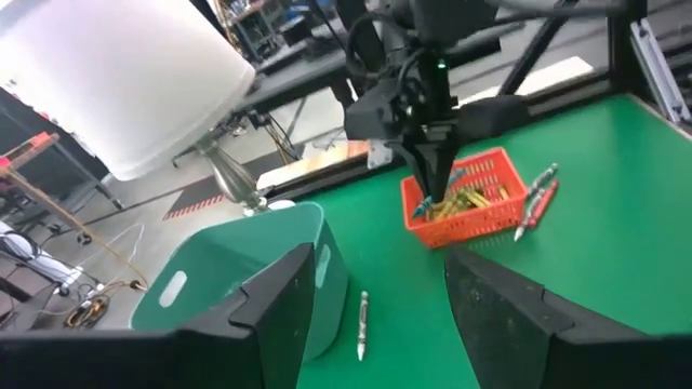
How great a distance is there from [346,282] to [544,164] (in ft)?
1.094

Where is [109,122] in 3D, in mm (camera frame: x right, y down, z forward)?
(-284, -89, 411)

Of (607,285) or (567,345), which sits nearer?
(567,345)

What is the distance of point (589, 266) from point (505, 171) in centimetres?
16.4

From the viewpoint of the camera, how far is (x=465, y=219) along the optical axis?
1.482 ft

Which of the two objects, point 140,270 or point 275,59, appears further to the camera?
point 140,270

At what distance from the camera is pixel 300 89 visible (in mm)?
975

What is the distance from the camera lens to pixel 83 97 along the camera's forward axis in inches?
15.49

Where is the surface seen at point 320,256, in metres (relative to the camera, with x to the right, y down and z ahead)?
(-0.034, 0.071, 0.420)

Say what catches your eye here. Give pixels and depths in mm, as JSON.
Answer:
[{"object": "orange tray", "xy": [466, 199], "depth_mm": 508}]

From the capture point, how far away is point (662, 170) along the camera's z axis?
418 millimetres

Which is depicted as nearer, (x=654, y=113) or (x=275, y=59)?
(x=654, y=113)

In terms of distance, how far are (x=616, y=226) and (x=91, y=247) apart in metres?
4.293

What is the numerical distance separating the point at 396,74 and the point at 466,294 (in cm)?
28.3

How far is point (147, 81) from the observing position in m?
0.401

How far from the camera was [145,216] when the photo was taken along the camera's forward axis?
139.07 inches

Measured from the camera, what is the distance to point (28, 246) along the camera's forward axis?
9.043 feet

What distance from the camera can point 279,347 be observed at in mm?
69
